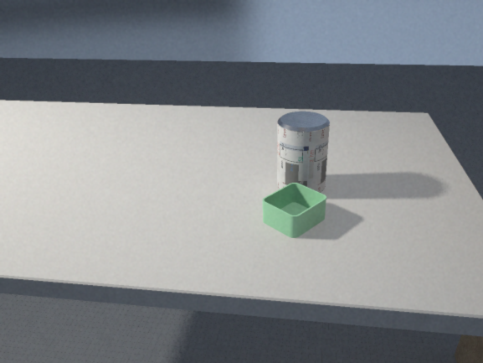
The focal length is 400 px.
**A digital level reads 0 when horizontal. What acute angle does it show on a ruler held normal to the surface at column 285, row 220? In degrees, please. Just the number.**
0

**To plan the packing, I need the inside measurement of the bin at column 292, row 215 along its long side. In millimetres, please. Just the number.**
65

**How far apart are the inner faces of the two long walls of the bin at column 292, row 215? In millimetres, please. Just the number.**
58

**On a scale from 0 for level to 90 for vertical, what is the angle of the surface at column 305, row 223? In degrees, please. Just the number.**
90

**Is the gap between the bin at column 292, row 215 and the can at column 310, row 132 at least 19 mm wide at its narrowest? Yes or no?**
no

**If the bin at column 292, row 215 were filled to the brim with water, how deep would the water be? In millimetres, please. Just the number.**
32

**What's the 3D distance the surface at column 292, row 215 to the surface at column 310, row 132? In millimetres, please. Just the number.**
114

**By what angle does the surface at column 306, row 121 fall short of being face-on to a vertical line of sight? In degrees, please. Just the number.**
0

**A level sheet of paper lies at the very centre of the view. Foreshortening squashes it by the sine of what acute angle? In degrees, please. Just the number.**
29

